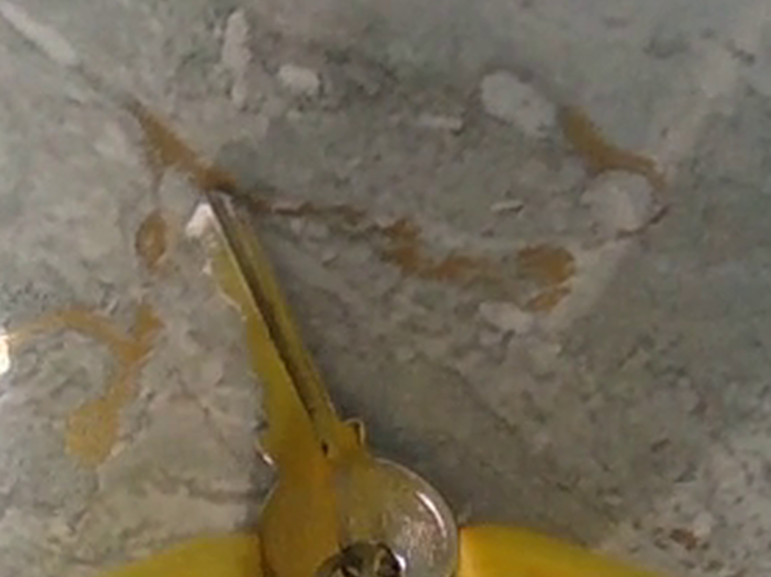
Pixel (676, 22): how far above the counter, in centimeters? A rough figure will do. 0cm
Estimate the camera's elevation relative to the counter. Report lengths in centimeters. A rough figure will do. 8cm
